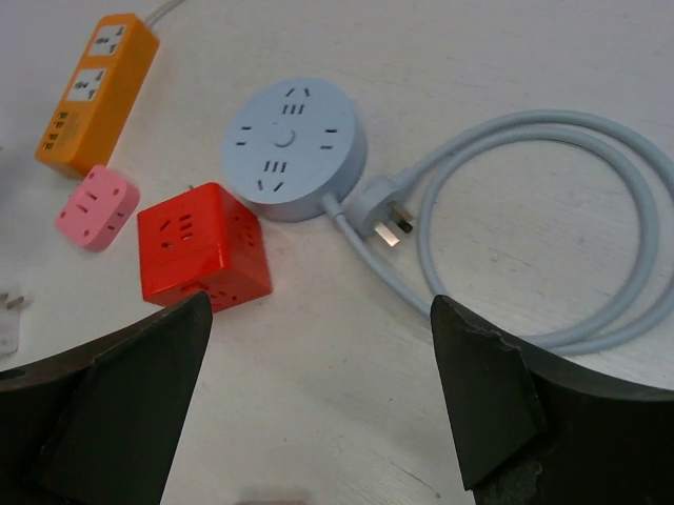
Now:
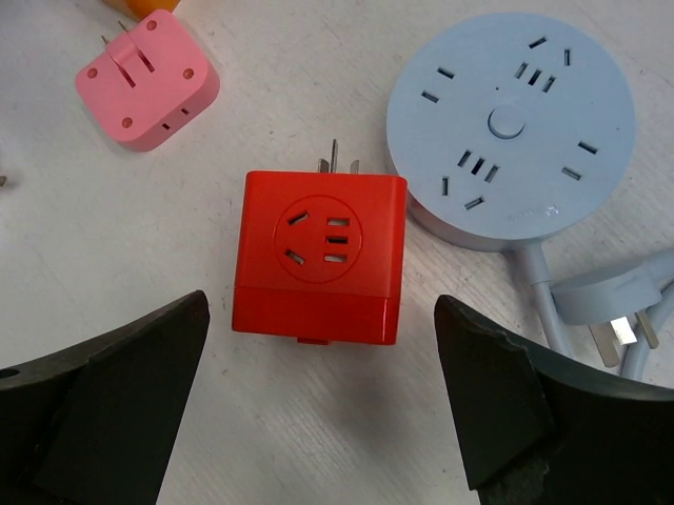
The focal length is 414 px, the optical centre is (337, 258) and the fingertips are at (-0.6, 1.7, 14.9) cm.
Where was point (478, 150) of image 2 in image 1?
[273, 158]
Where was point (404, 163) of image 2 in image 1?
[236, 183]
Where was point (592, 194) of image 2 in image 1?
[340, 152]
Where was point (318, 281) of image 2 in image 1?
[180, 252]
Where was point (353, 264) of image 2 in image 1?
[196, 235]
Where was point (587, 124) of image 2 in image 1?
[326, 119]
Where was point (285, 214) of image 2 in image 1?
[158, 226]
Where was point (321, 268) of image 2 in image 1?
[181, 245]
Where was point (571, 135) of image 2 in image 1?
[320, 128]
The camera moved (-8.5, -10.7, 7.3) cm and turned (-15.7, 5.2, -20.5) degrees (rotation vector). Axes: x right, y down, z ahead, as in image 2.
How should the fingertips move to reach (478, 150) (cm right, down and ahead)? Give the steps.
Same point in image 1: (273, 158)
Lens distortion: small
With the camera's turn undone = (273, 158) rotated by (15.7, -5.2, 20.5) degrees = (291, -1)
Parallax in x = 291 - 478 = -187 px
Pixels from centre = 291 - 337 = -46 px
Depth = (focal length × move right - pixels from centre × move ahead) / parallax = (414 × (-8.5) - (-46) × 7.3) / (-187) = (-3519 - (-335.8)) / (-187) = -3183.2 / (-187) = 17.0 cm
Right of the camera = (x - centre x) × depth / focal length = (478 - 337) × 17.0 / 414 = 5.8 cm
Down from the camera = (y - centre y) × depth / focal length = (150 - 258) × 17.0 / 414 = -4.4 cm
Offset = (right, down, depth) - fingertips = (5.8, -4.4, 17.0) - (-0.6, 1.7, 14.9) = (6.4, -6.1, 2.1) cm
Would closing now pinch that exact spot? no
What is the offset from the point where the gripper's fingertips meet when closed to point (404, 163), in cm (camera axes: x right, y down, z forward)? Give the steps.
Same point in image 1: (236, 183)
Lens distortion: small
With the camera's turn undone = (236, 183) rotated by (15.7, -5.2, 20.5) degrees = (242, 11)
Parallax in x = 242 - 404 = -162 px
Pixels from centre = 242 - 337 = -95 px
Depth = (focal length × move right - pixels from centre × move ahead) / parallax = (414 × (-8.5) - (-95) × 7.3) / (-162) = (-3519 - (-693.5)) / (-162) = -2825.5 / (-162) = 17.4 cm
Right of the camera = (x - centre x) × depth / focal length = (404 - 337) × 17.4 / 414 = 2.8 cm
Down from the camera = (y - centre y) × depth / focal length = (163 - 258) × 17.4 / 414 = -4.0 cm
Offset = (right, down, depth) - fingertips = (2.8, -4.0, 17.4) - (-0.6, 1.7, 14.9) = (3.4, -5.7, 2.5) cm
Would closing now pinch that exact spot? no
